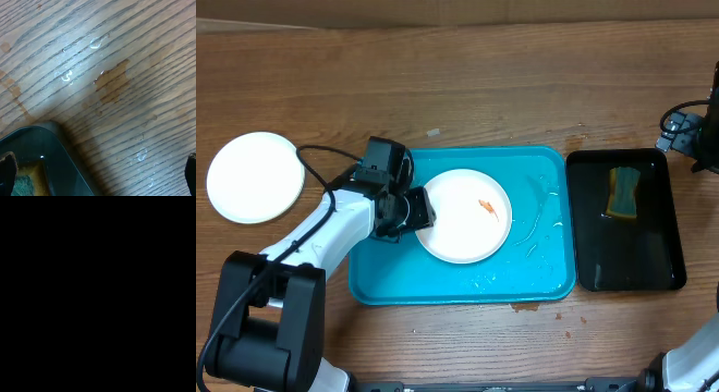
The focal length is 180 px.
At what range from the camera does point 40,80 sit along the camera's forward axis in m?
0.17

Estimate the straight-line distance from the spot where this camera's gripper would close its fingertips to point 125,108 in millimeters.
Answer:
89

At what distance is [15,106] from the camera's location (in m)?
0.18

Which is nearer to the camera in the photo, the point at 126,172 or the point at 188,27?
the point at 188,27

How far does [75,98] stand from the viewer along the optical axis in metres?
0.17

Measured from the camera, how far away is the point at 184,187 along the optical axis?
19.0 cm

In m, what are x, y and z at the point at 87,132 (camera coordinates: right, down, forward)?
(-0.010, 0.035, 0.180)

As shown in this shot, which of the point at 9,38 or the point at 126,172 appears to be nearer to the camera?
the point at 9,38

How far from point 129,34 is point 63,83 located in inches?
3.09

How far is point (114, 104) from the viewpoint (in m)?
0.18

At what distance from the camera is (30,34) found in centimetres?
16.6

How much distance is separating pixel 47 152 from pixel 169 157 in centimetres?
12.7

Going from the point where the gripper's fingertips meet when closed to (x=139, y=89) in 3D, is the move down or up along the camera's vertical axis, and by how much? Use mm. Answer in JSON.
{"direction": "up", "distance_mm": 43}

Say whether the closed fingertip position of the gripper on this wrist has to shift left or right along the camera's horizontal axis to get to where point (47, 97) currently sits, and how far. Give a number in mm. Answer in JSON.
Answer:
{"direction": "left", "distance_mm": 51}

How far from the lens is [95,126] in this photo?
0.589ft

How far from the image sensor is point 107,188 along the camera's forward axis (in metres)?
0.19

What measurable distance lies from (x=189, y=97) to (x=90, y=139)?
109 mm

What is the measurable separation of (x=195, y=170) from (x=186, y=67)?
114 millimetres

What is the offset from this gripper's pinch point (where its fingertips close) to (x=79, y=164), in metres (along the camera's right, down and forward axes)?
(-0.019, 0.032, 0.084)

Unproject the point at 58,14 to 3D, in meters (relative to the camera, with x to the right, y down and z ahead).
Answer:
(-0.037, -0.077, 0.163)

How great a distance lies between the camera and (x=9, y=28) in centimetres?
16.5

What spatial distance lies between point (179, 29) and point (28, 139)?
18.2 centimetres

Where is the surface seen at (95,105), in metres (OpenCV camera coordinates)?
(-0.002, 0.008, 0.176)

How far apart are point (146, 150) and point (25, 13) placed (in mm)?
179
